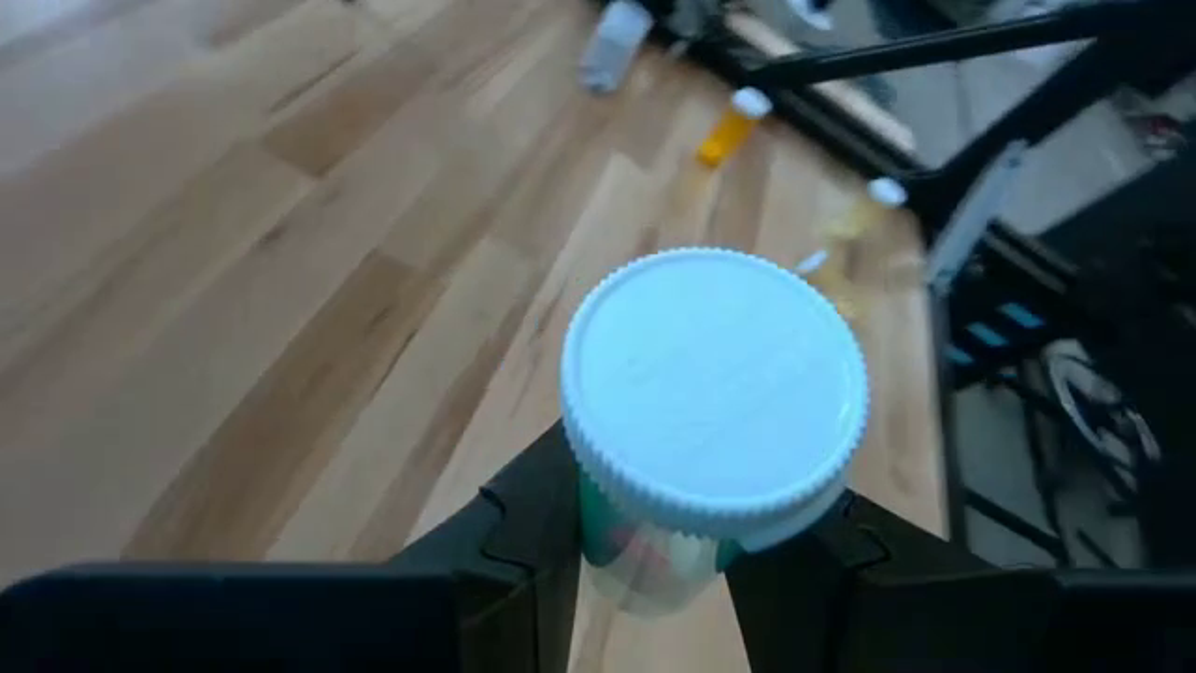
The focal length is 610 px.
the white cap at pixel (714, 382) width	31 mm
